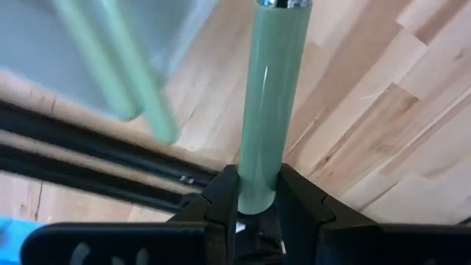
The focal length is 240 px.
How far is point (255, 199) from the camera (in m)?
0.097
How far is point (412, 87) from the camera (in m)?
0.242
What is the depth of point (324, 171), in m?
0.302
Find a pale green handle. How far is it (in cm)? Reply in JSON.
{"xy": [280, 24], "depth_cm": 6.2}
